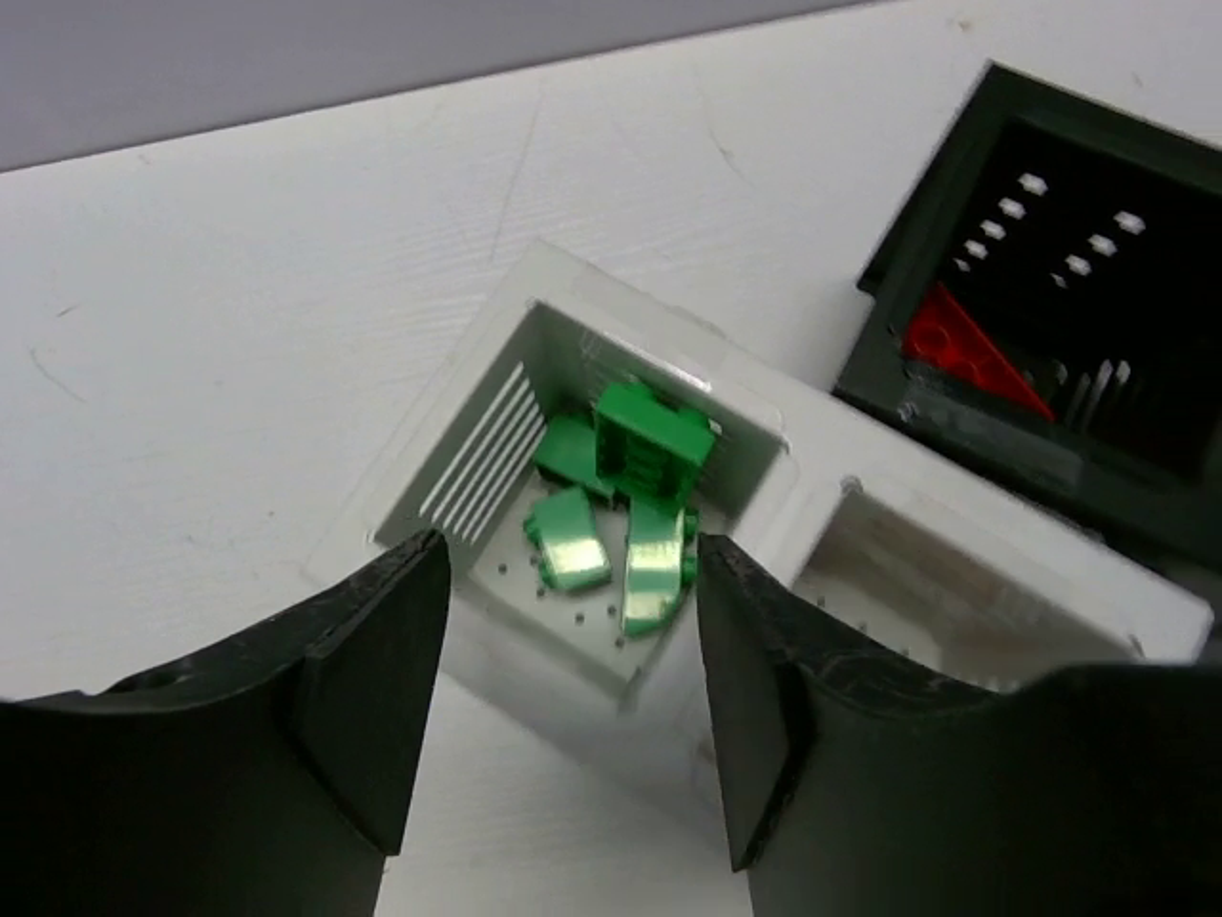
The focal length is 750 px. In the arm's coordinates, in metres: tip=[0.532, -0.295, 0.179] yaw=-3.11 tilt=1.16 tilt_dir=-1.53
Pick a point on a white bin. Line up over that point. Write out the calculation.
White bin: pixel (957, 574)
Where the gripper would land: (593, 611)
Error right in the image ≈ 0.097 m
Error up in the image ≈ 0.001 m
Image right, in the arm's axes = (cos(yaw), sin(yaw)) = (cos(-3.11), sin(-3.11)) = (-1.000, -0.032)
Image up, in the arm's axes = (-sin(yaw), cos(yaw)) = (0.032, -1.000)
Move = error right × image right + error up × image up = 0.097 × (-1.000, -0.032) + 0.001 × (0.032, -1.000) = (-0.097, -0.004) m
New position = tip + move = (0.532, -0.295) + (-0.097, -0.004) = (0.435, -0.299) m
Length of the move = √((-0.097)² + (-0.004)²) = 0.097 m
Lined up already (within 0.02 m)? 0.097 ≥ 0.02, so no
